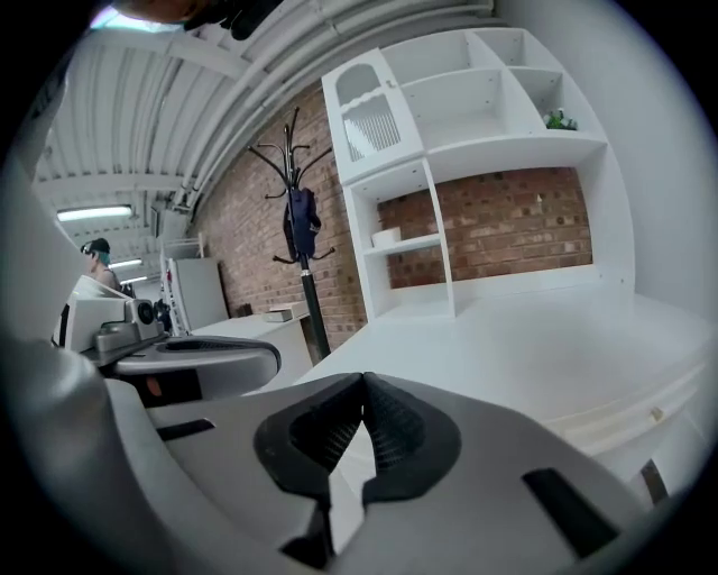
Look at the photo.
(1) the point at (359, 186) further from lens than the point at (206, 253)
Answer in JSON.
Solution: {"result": false}
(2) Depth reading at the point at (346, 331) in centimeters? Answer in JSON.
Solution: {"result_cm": 109.8}
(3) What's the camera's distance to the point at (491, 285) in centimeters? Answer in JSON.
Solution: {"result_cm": 61.5}
